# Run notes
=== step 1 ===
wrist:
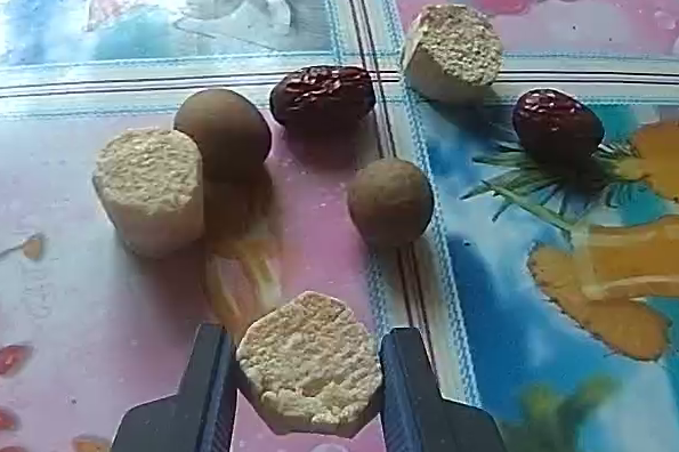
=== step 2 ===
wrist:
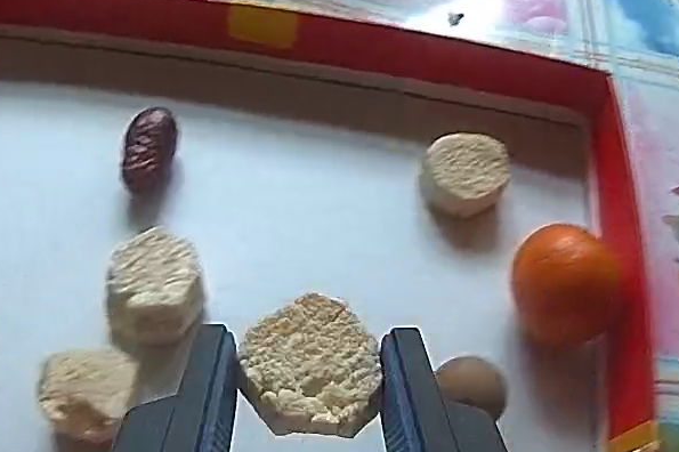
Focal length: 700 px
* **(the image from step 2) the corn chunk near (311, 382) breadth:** 0.023 m
